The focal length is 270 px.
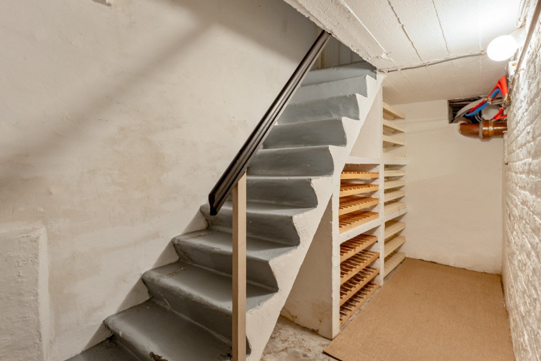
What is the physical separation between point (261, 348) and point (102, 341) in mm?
969

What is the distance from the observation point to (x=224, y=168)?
2201 millimetres

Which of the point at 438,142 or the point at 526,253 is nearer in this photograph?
the point at 526,253

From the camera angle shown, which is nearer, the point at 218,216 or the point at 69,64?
the point at 69,64

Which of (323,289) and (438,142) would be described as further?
(438,142)

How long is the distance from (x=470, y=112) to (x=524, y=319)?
2.54 meters

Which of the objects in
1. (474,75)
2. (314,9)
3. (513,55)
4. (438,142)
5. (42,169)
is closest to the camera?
(42,169)

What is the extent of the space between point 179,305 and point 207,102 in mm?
1375

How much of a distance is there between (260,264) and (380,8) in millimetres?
1605

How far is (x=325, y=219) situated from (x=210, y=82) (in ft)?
4.45

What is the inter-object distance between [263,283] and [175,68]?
150cm

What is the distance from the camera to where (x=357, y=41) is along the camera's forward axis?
6.56ft

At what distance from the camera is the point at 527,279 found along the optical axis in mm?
1387

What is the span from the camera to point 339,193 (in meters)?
2.20

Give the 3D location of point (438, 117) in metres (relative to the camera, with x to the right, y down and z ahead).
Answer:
(2.22, -0.85, 3.60)

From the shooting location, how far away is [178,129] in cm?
189

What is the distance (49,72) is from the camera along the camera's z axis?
133 cm

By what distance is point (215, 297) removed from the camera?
1.45 meters

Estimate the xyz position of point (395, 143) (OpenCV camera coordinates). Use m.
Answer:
(1.60, -0.48, 3.49)

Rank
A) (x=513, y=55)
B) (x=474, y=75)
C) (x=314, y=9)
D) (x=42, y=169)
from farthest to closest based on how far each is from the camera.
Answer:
(x=474, y=75)
(x=513, y=55)
(x=314, y=9)
(x=42, y=169)

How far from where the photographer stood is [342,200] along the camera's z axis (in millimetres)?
2826

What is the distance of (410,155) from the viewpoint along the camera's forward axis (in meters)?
3.84

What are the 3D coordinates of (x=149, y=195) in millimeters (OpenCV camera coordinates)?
(-781, 89, 1772)
